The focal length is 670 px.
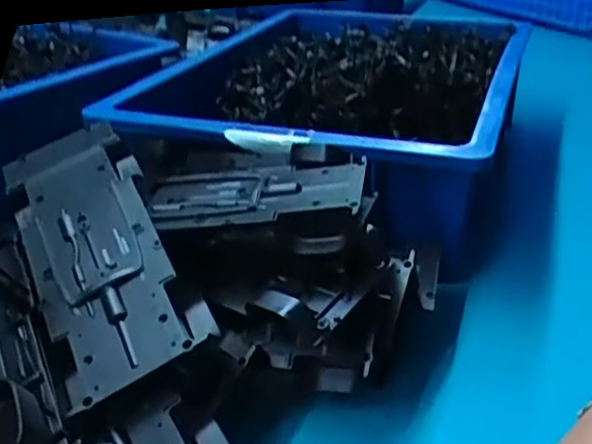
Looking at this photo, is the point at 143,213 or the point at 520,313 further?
the point at 520,313

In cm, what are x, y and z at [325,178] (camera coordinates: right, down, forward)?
(1.7, -2.5, 39.0)

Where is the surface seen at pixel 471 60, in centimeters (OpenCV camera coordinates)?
(20.6, -18.9, 78.0)

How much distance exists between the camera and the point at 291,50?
0.741 meters

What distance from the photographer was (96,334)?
339 mm

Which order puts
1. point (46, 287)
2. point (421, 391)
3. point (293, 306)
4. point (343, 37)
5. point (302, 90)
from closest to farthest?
point (293, 306)
point (46, 287)
point (421, 391)
point (302, 90)
point (343, 37)

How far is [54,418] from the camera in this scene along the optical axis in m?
0.307

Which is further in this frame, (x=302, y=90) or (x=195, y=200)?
(x=302, y=90)

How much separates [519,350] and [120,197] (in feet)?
2.854

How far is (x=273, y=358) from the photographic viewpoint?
14.91 inches

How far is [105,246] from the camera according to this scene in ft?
1.227

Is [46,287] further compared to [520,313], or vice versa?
[520,313]

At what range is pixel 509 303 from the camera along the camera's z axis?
3.310 ft

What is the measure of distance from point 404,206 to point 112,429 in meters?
0.256

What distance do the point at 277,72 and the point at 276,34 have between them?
0.068m

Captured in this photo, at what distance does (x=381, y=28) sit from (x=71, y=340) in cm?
57.7

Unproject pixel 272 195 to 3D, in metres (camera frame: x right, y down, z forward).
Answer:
(-0.013, -0.015, 0.384)

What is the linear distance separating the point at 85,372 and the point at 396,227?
25.8 cm

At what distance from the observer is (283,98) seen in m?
0.651

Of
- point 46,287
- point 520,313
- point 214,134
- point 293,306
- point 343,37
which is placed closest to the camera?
point 293,306

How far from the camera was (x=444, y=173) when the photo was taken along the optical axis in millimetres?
449

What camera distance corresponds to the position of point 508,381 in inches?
42.59

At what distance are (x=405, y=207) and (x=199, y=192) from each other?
0.158 meters
